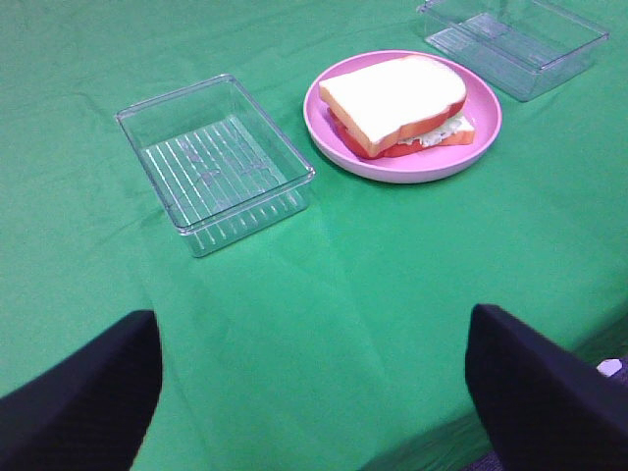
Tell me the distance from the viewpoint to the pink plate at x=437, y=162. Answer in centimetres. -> 50 cm
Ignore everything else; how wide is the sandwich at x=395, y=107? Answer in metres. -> 0.14 m
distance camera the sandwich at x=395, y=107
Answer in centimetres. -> 50 cm
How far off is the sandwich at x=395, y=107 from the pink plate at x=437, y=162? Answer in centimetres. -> 7 cm
